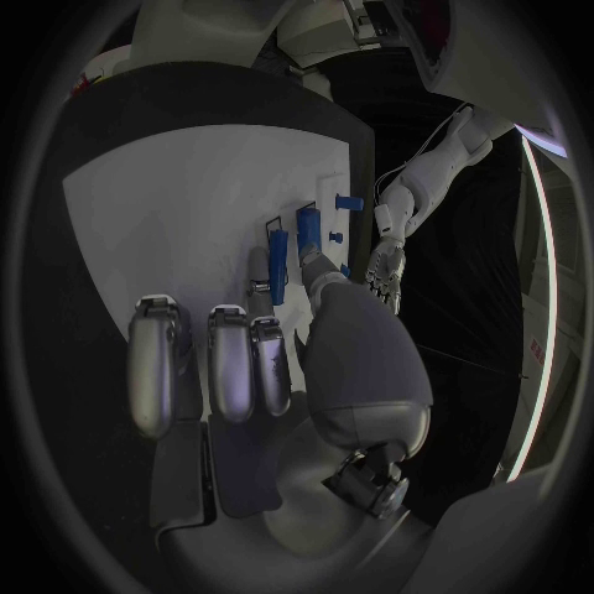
Estimate the distance from the camera to the block located at (277,265). -> About 0.135 meters
Which of point (276,147) and point (173,135) is at the front, depth-wise? -> Point (173,135)
What's the straight distance from point (281,246) over to point (316,110)? -> About 0.174 meters
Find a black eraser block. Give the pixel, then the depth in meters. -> This photo doesn't show any black eraser block.
